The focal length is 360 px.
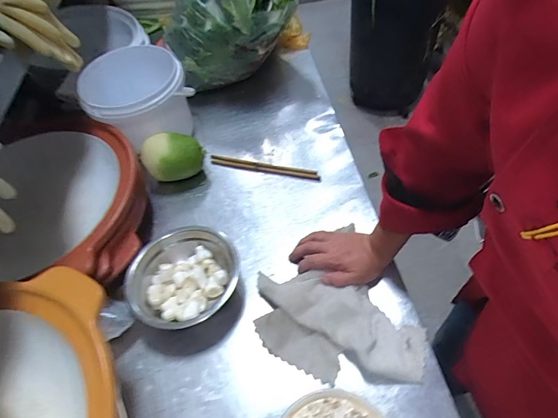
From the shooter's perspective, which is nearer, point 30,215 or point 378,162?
point 30,215

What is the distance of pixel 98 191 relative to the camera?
650mm

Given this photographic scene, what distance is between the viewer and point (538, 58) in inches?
7.81

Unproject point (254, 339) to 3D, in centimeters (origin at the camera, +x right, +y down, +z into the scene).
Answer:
(-3.7, 19.8, 55.0)

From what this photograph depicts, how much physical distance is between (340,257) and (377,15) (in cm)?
146.6

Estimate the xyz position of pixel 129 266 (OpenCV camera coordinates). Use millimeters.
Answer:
(-237, 91, 574)

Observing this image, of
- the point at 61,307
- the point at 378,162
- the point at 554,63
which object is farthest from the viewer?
the point at 378,162

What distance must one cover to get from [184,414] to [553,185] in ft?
1.614

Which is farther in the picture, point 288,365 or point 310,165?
point 310,165

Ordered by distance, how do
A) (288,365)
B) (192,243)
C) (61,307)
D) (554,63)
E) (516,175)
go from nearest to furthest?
(554,63), (516,175), (61,307), (288,365), (192,243)

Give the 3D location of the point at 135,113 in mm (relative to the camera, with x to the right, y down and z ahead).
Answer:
(-267, -178, 676)

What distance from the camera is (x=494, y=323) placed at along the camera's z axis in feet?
1.259

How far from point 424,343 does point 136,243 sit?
45.6cm

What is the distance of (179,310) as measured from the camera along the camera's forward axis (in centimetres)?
55.3

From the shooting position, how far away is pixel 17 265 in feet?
2.025

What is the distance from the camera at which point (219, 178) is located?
0.753 m

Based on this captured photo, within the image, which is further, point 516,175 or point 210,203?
point 210,203

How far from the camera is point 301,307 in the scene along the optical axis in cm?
54.2

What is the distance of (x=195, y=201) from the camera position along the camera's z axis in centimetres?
72.5

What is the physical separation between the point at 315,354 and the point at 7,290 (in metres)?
0.398

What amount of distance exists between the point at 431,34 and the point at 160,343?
1797 mm

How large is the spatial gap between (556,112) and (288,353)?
1.420ft

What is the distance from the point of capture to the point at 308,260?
588 mm
